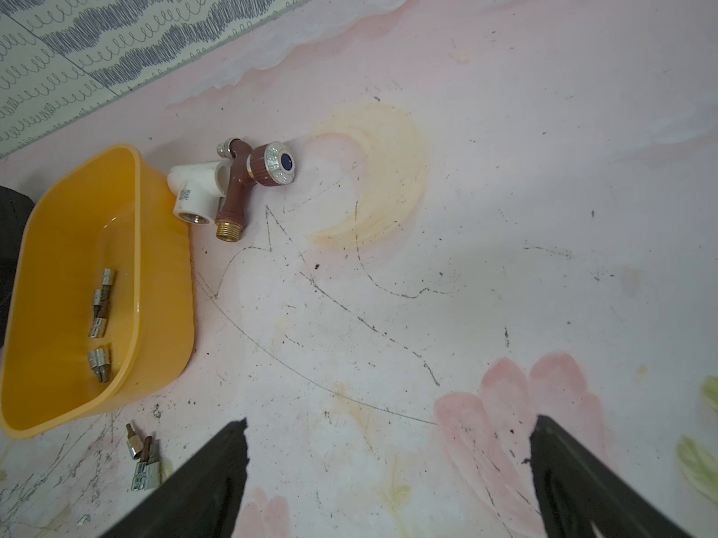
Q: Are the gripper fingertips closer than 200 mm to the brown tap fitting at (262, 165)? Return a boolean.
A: false
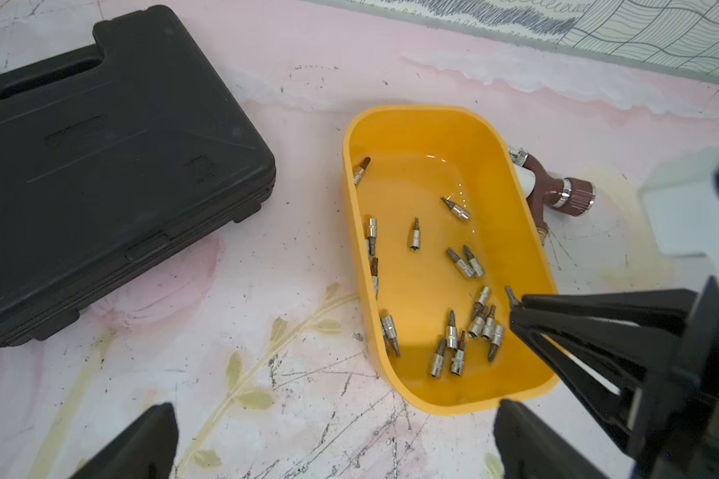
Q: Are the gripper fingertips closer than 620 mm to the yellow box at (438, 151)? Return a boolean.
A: true
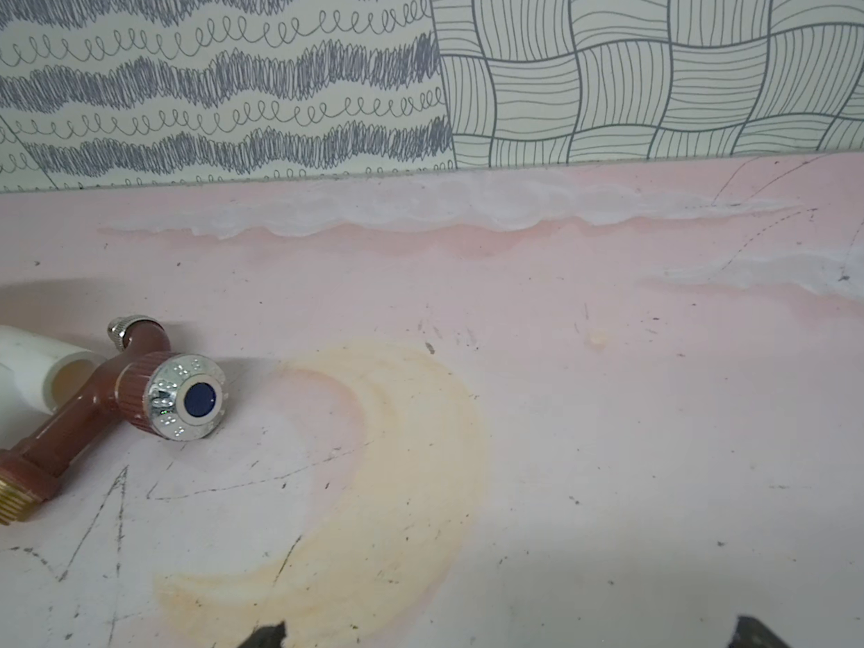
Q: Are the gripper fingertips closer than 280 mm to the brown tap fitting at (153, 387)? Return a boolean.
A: true
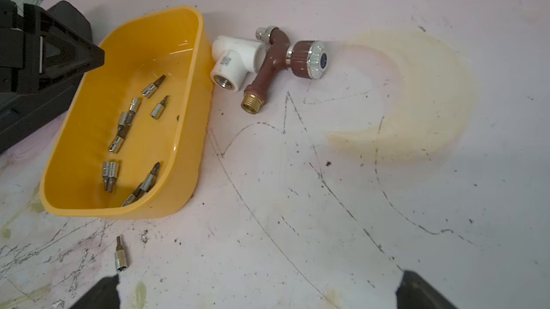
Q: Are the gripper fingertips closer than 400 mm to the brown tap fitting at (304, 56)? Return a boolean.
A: true
